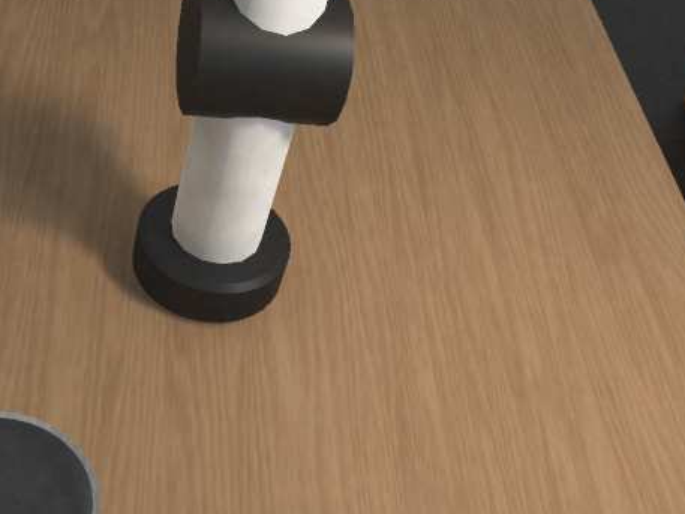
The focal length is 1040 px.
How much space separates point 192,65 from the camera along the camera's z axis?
51.0 centimetres

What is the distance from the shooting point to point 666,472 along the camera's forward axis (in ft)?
2.093

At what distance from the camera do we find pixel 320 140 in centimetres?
77.1

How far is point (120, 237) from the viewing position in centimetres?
65.3

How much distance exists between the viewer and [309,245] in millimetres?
692

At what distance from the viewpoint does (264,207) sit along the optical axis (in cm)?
59.5

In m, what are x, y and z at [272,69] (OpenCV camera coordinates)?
(-0.034, -0.091, 0.506)

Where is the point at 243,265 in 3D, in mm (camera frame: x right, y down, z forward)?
(-58, 5, 615)

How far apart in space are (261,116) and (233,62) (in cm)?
4.0

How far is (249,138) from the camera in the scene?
0.544 m

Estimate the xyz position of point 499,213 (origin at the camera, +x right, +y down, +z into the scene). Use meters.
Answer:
(0.116, -0.032, 0.767)

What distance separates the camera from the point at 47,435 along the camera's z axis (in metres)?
0.422

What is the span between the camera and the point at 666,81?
2.215m
